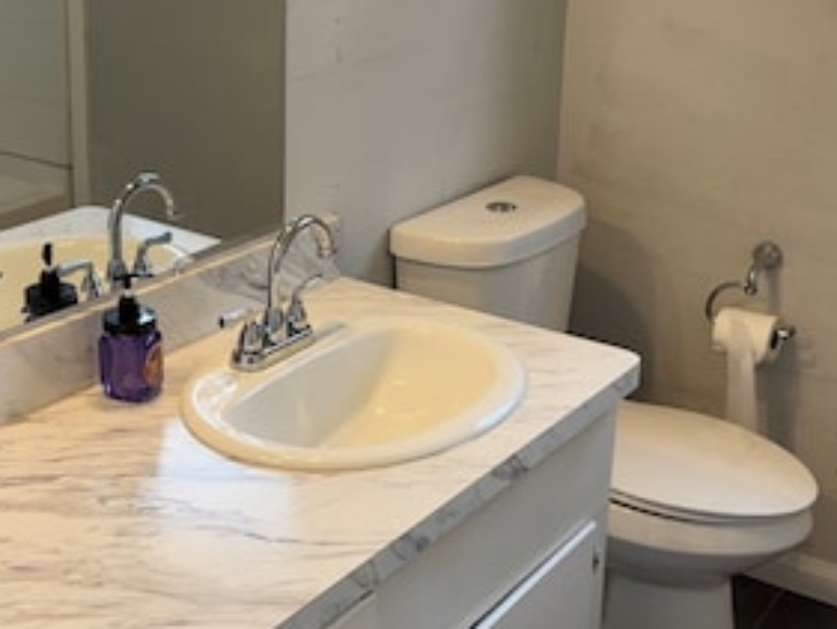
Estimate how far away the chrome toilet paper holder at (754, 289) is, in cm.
257.7
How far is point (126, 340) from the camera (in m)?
1.687
